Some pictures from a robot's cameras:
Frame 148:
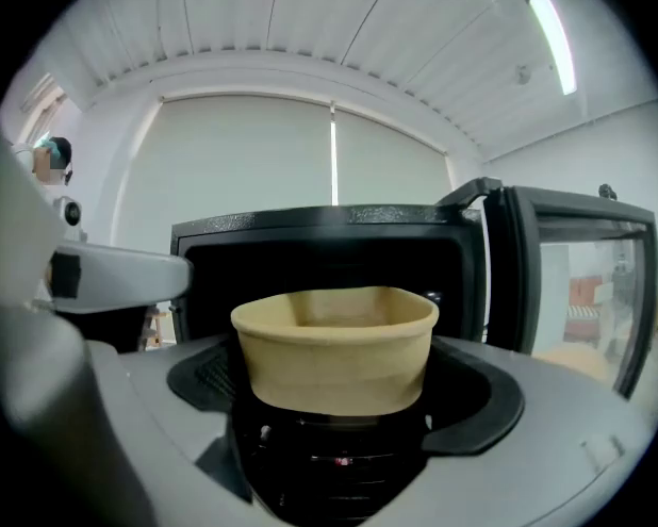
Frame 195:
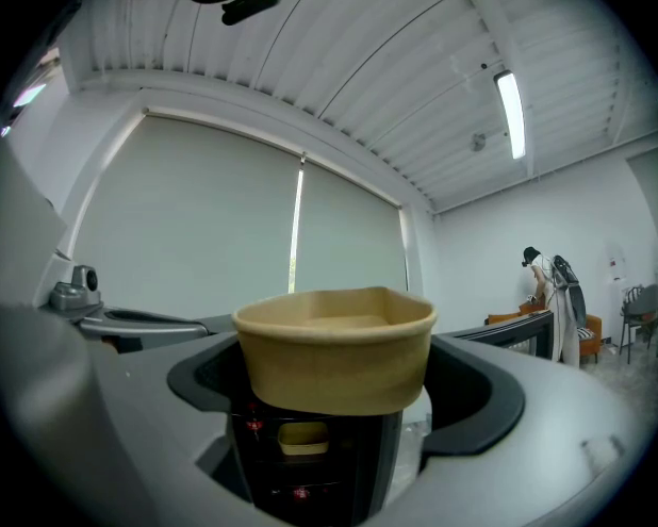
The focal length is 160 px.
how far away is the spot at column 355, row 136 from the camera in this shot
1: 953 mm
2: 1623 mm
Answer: 2
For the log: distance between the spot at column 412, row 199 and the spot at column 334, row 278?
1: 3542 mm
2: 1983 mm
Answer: 2
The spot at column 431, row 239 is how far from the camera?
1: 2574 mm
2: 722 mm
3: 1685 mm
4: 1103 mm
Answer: 1
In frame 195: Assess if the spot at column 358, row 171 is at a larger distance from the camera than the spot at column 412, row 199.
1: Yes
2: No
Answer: 2
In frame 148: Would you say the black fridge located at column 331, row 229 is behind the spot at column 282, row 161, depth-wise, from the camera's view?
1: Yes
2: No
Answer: 2
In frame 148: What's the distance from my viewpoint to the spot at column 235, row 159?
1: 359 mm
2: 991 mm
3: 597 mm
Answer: 2
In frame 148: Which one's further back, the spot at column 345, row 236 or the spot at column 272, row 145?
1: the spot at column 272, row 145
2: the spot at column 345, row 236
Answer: 1
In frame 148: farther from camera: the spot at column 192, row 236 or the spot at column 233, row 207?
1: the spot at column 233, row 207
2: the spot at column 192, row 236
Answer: 1
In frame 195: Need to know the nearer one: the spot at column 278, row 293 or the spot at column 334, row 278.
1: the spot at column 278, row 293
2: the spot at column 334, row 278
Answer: 1
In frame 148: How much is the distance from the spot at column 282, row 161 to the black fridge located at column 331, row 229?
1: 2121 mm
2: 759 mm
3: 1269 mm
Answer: 3
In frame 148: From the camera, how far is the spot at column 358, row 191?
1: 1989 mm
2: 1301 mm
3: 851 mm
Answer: 2
